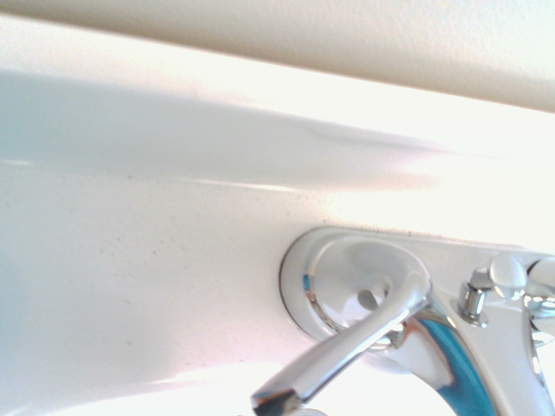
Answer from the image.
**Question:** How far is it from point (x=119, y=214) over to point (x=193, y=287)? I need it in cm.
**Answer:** The actual distance between point (x=119, y=214) and point (x=193, y=287) is close to 3.7 centimetres.

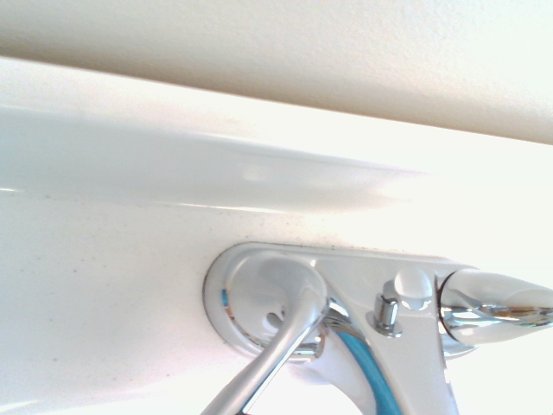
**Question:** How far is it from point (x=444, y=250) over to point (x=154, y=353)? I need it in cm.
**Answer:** The actual distance between point (x=444, y=250) and point (x=154, y=353) is close to 15.3 centimetres.

